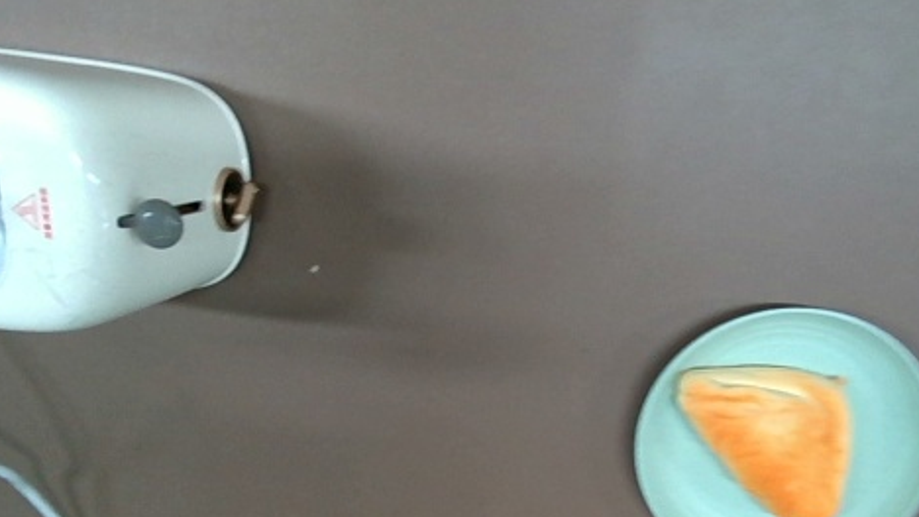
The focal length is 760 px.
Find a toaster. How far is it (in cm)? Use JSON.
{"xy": [79, 195], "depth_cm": 35.4}
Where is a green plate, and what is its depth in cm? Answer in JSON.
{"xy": [894, 470], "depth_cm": 52.0}
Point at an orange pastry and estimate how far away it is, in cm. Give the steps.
Pixel: (776, 441)
Opposite edges: (705, 441), (848, 449)
Size in the image = √((848 - 705)² + (449 - 441)²) = 143 px
Actual size ≈ 9.7 cm
Depth = focal length × actual size / size in the image = 760 × 9.7 / 143 = 51.6 cm
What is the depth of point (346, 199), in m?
0.506
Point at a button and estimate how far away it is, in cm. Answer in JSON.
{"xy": [156, 225], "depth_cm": 37.3}
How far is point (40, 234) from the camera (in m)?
0.359
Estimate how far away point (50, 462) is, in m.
0.593
